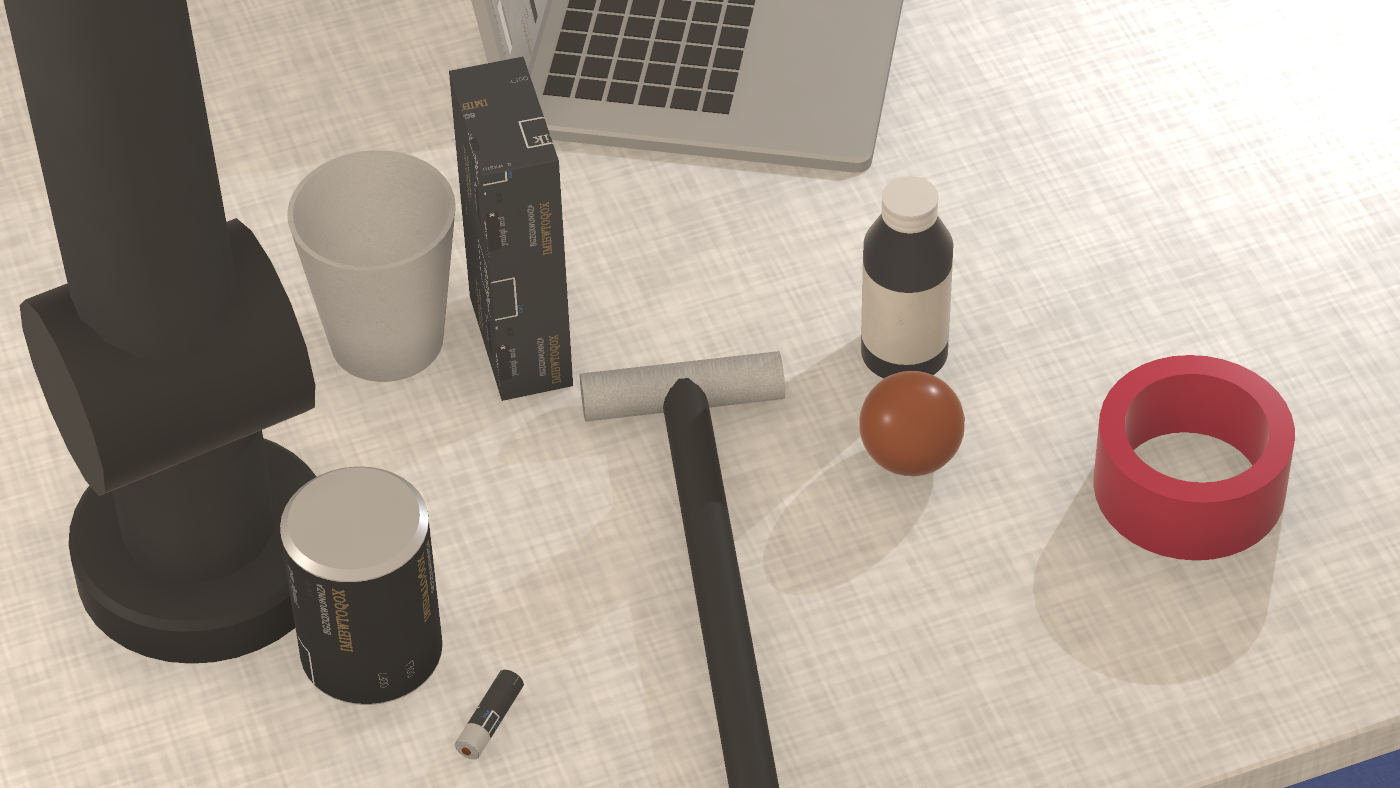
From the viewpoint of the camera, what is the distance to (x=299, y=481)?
6.433 feet

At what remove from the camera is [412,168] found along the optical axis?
2024 millimetres

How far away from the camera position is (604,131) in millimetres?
2164

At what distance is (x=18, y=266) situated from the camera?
2.116m

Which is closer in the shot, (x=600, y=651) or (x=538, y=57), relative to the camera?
(x=600, y=651)

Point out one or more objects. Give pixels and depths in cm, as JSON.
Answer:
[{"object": "box", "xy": [512, 227], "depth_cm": 194.3}]

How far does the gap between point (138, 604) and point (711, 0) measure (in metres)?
0.562

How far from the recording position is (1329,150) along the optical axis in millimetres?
2161

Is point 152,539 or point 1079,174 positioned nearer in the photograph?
point 152,539

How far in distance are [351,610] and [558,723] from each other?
0.130 m

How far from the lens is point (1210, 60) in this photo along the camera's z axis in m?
2.213

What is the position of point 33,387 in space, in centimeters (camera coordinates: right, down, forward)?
(-37.0, -0.4, 205.5)

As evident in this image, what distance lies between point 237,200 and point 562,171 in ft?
0.621

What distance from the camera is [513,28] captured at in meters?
2.156

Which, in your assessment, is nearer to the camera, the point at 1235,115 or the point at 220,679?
the point at 220,679

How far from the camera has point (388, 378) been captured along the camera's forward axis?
2051 mm

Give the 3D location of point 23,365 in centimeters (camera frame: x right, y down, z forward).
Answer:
(-37.7, -1.6, 206.6)

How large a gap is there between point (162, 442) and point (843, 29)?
1.940ft
